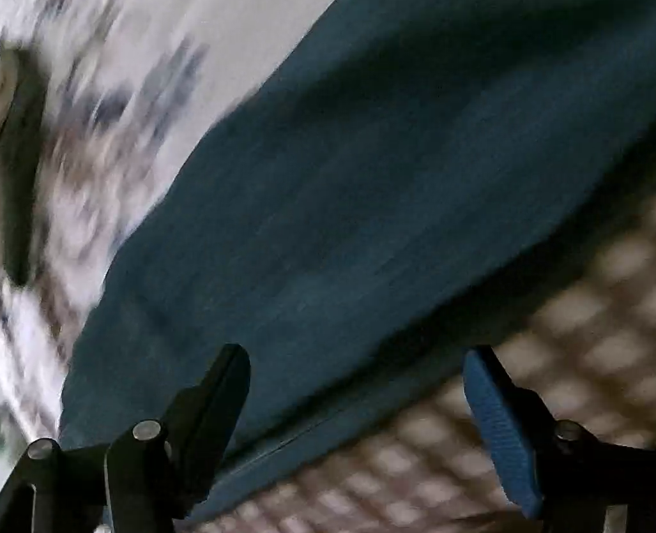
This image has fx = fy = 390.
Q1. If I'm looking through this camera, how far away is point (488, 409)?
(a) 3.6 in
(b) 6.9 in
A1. a

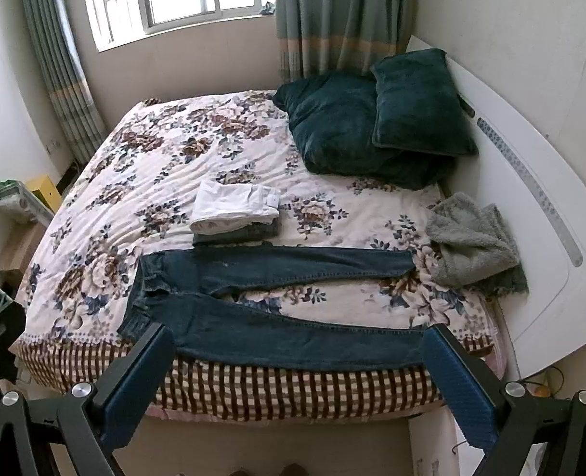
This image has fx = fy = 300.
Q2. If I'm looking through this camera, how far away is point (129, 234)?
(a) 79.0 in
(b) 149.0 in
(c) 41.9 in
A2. c

